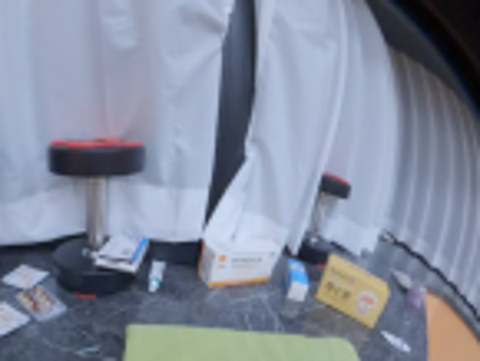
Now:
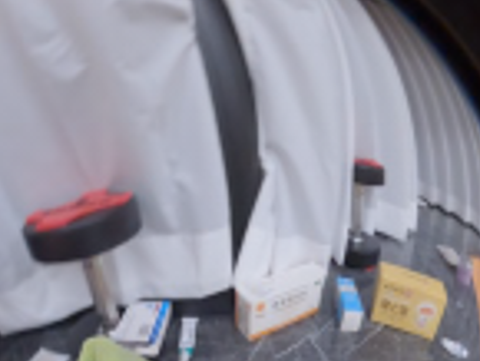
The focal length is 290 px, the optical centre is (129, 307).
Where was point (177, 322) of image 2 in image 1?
[148, 262]
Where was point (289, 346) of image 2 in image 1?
[242, 297]
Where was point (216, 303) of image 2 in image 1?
[185, 251]
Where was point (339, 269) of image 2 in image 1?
[292, 257]
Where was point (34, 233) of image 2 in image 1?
[61, 149]
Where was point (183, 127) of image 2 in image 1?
[193, 107]
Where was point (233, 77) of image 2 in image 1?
[241, 82]
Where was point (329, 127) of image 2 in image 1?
[308, 137]
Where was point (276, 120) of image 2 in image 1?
[265, 122]
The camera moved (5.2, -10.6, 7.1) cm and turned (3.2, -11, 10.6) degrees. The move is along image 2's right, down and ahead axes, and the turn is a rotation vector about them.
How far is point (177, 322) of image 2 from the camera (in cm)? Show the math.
In image 1: (148, 262)
Lens distortion: small
Without the rotation = (148, 262) rotated by (-3.2, 11, -10.6) degrees = (197, 269)
Disparity in y = 269 - 322 = -53 px
Pixels from centre = 269 - 307 = -38 px
Depth = (focal length · move down - pixels from centre · move ahead) / disparity = (290 · (-10.6) - (-38) · 7.1) / (-53) = (-3074 - (-269.8)) / (-53) = -2804.2 / (-53) = 52.9 cm
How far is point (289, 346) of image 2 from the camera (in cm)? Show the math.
In image 1: (242, 297)
Lens distortion: too large to triangulate
Estimated depth ≈ 42.5 cm
